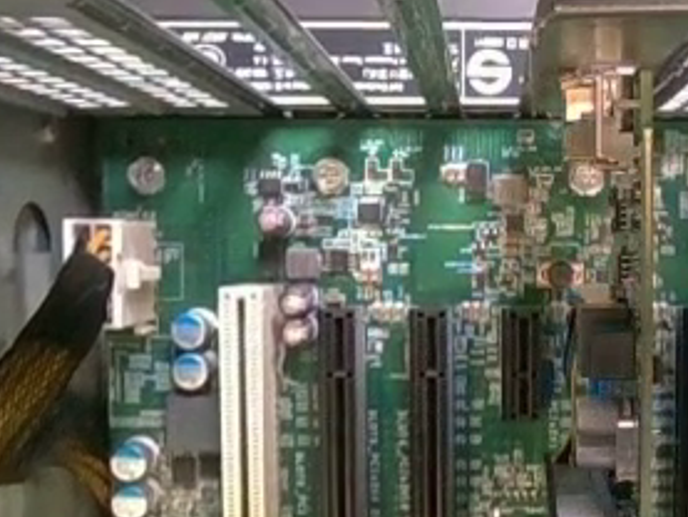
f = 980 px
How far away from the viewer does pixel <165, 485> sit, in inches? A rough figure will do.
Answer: 9 in
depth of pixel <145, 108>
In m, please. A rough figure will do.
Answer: 0.22 m
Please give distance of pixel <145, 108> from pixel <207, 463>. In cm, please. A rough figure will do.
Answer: 8 cm
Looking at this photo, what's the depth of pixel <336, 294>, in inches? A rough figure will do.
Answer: 9 in
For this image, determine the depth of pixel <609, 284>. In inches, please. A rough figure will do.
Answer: 9 in
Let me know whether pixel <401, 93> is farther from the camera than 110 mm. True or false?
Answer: true
